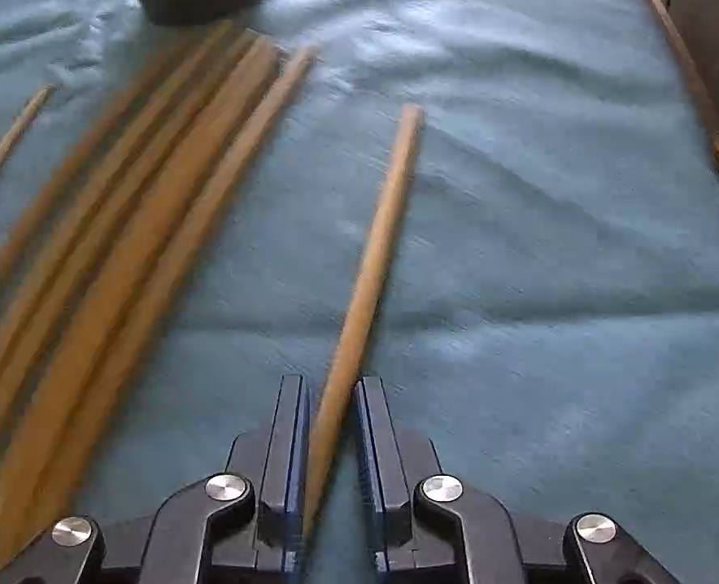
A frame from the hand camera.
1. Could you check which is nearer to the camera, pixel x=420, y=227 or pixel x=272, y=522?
Pixel x=272, y=522
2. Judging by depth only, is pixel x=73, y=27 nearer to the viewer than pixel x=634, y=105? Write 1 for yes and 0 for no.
0
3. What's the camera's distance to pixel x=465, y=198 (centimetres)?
15.7 cm
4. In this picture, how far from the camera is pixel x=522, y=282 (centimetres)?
14.2 cm
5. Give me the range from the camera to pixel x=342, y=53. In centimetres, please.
19.4 cm
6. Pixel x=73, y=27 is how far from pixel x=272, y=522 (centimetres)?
29.7 cm
